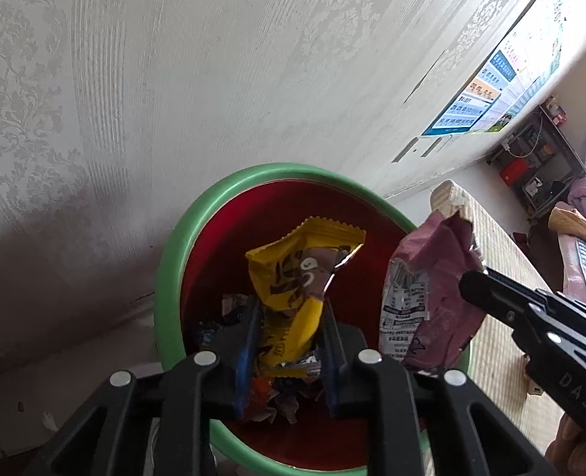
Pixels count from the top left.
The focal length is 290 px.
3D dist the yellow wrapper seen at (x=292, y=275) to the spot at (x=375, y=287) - 22 centimeters.
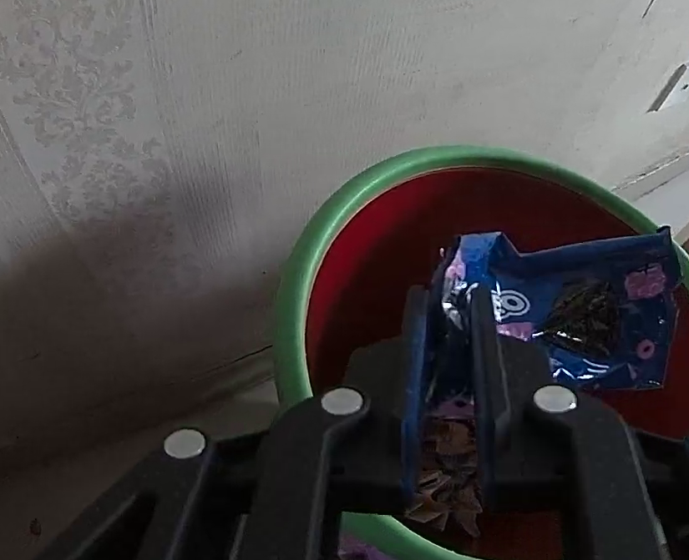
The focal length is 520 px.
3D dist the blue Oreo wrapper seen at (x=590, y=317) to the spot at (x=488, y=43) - 25 centimeters.
